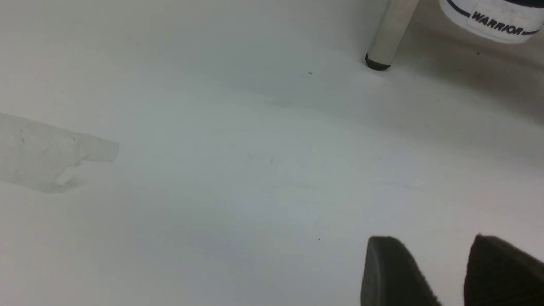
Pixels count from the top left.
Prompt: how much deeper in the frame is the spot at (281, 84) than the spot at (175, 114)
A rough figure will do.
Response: 5 cm.

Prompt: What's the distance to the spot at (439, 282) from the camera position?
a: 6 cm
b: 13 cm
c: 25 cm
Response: c

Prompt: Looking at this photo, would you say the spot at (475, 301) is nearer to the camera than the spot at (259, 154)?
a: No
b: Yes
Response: b

